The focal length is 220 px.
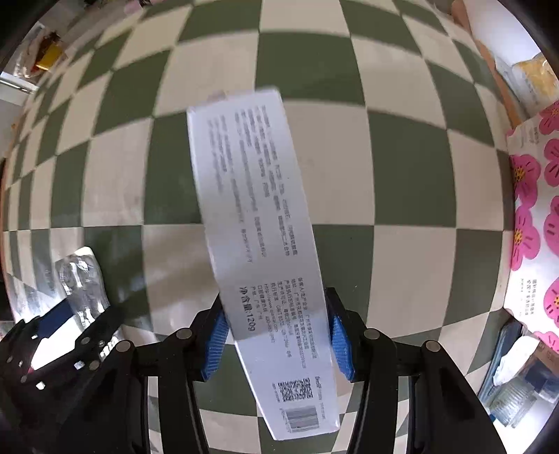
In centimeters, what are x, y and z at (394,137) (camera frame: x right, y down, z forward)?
(8.6, -7.5, 12.9)

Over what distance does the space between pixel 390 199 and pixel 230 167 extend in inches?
4.24

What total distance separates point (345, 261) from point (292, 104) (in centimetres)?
11.5

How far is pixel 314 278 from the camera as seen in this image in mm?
94

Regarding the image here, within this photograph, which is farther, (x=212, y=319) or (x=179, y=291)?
(x=179, y=291)

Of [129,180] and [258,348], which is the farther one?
[129,180]

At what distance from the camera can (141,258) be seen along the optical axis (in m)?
0.140

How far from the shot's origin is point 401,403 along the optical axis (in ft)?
0.483

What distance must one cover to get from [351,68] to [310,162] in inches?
3.74

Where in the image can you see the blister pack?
(80, 275)

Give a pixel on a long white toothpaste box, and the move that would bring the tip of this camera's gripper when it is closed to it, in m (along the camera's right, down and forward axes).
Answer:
[259,223], offset (-0.009, -0.043, -0.038)

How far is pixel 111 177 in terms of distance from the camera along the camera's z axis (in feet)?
0.434

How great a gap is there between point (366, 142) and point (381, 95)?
50 mm

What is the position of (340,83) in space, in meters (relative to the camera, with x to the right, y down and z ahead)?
(0.047, -0.117, 0.127)

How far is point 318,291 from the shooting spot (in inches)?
3.72

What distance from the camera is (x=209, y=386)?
0.481 ft

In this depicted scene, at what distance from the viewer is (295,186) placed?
3.59 inches

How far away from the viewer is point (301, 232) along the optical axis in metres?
0.093
